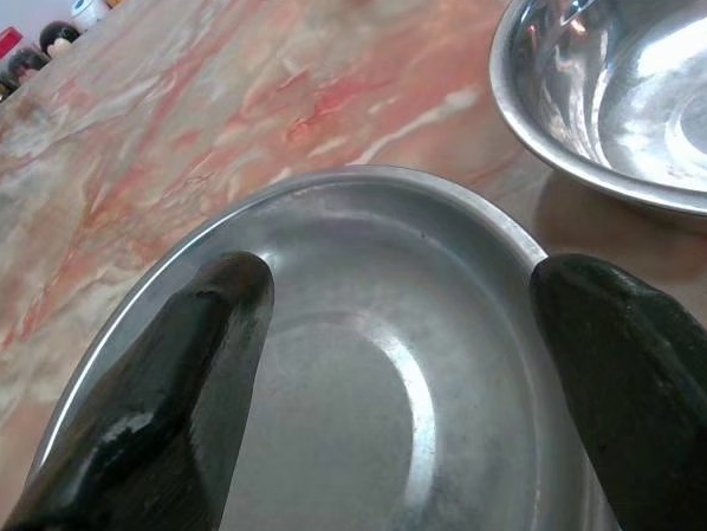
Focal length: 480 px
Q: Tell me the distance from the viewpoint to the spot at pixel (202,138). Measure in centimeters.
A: 29.6 cm
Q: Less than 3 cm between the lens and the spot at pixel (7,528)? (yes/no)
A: no
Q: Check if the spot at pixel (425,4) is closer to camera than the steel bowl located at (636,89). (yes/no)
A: no
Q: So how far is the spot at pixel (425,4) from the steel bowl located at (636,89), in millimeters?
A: 138 mm
